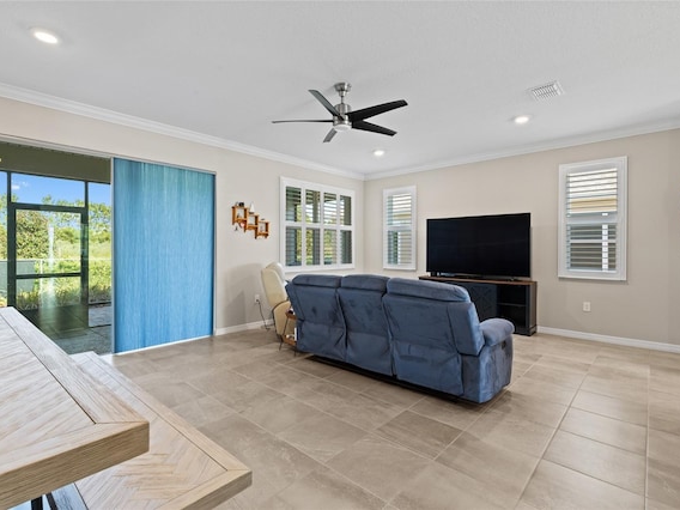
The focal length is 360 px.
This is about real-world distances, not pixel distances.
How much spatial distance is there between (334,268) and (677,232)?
5013 mm

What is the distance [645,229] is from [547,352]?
2.03 meters

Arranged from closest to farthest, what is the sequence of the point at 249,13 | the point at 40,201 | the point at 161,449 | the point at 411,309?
the point at 161,449
the point at 249,13
the point at 411,309
the point at 40,201

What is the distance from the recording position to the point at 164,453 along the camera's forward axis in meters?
0.95

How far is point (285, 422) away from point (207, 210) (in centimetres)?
343

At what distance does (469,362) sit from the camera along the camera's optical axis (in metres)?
2.75

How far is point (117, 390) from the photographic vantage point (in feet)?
5.25

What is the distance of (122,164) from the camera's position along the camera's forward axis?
4311 mm

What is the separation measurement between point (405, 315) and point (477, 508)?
4.67 ft

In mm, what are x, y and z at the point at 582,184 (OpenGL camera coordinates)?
(3373, 974, -4992)

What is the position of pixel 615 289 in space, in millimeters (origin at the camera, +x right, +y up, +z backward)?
(3633, -449, -4720)

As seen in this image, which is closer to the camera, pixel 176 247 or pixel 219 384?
pixel 219 384

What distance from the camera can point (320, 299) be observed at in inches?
143

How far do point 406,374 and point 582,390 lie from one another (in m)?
1.56

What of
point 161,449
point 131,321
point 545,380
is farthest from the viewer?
point 131,321

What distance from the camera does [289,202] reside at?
621 cm

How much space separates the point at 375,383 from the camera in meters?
3.35

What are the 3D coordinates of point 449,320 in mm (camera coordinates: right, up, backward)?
(823, -490, -2701)

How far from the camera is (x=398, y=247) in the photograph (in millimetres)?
7199

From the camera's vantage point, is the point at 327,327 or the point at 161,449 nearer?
the point at 161,449

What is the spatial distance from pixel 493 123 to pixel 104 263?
6233 mm

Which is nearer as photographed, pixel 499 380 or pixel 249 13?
pixel 249 13

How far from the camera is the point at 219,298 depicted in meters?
5.22
